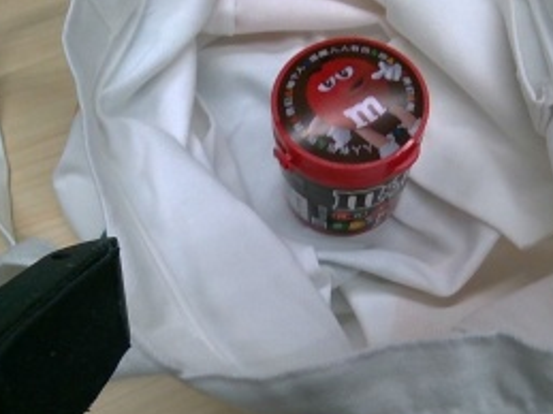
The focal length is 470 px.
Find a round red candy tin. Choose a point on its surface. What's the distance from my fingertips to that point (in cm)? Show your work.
Where the fingertips would meet: pixel (359, 262), depth ≈ 11.2 cm
Round red candy tin: pixel (351, 92), depth ≈ 18.5 cm
Ahead = object depth - fingertip depth = 18.5 - 11.2 = 7.3 cm
Right of the fingertips ≈ 0.3 cm
Down from the fingertips ≈ -6.6 cm
Total distance = √(ahead² + right² + down²) = √(7.3² + 0.3² + (-6.6)²) = 9.8 cm
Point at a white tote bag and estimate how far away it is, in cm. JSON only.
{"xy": [460, 372], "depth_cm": 13.1}
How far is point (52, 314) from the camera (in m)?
0.069
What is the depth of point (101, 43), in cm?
20.7
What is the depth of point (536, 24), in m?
0.222
